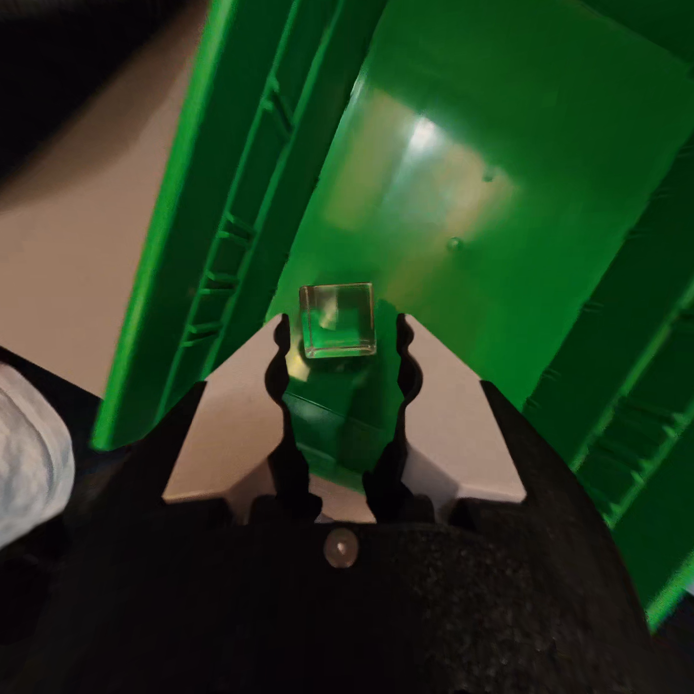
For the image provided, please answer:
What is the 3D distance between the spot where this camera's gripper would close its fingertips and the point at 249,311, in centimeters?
5.6

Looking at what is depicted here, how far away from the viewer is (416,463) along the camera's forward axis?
6.8cm

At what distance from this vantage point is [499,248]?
177mm

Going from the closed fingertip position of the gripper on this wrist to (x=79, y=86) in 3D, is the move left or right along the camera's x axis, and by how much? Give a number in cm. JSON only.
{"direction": "left", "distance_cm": 14.3}

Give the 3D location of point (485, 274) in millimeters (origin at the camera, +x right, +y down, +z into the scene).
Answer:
(86, -45, 181)

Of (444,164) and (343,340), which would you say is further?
(444,164)

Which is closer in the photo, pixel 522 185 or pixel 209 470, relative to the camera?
pixel 209 470

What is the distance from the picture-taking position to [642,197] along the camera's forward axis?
0.169 m

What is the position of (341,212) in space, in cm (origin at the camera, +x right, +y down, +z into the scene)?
(-0.4, -8.1, 17.6)

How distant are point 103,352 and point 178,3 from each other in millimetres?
207

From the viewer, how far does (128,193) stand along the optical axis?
18.0 cm

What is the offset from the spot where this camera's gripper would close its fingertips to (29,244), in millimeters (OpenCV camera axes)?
(-204, -51, 35)

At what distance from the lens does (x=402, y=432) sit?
0.245 feet

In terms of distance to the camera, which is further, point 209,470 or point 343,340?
point 343,340

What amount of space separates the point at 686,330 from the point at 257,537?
0.617 feet

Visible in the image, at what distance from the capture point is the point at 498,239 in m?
0.176

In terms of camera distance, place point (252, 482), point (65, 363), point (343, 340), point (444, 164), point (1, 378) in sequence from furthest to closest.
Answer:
point (1, 378)
point (65, 363)
point (444, 164)
point (343, 340)
point (252, 482)

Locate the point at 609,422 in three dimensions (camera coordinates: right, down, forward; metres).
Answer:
(0.130, 0.037, 0.144)

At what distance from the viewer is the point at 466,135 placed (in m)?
0.166

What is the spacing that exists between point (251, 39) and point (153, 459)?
0.388 ft

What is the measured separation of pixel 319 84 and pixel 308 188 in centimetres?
4.8

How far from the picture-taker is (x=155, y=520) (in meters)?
0.057

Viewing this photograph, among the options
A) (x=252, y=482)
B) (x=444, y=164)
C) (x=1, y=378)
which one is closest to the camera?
(x=252, y=482)

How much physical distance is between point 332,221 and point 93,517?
0.168 meters

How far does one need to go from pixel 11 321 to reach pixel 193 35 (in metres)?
0.215

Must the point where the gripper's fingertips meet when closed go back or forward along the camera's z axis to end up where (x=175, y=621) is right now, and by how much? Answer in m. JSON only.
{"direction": "back", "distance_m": 0.110}

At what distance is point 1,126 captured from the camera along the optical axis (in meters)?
0.149
